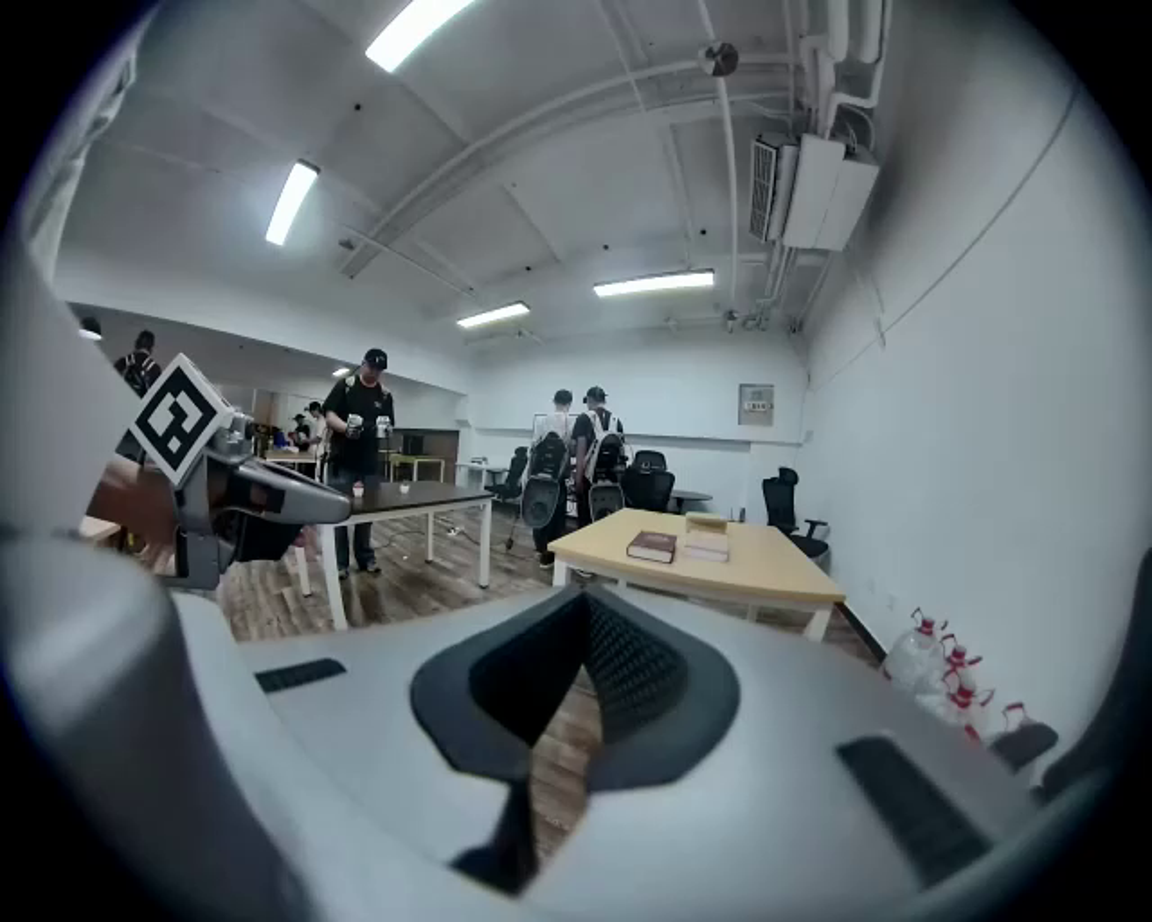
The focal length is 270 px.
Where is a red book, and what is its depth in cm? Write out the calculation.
Pixel: (650, 548)
Edge pixels: (629, 544), (676, 549)
Apparent span = √((676 − 629)² + (549 − 544)²) = 47 px
Physical span ≈ 16.2 cm
Depth = focal length × physical span / apparent span = 270 × 16.2 / 47 = 93.1 cm
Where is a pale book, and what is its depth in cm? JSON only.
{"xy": [704, 539], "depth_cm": 103.9}
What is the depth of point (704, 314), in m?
3.141
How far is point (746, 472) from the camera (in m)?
3.289
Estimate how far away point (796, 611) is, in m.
1.632
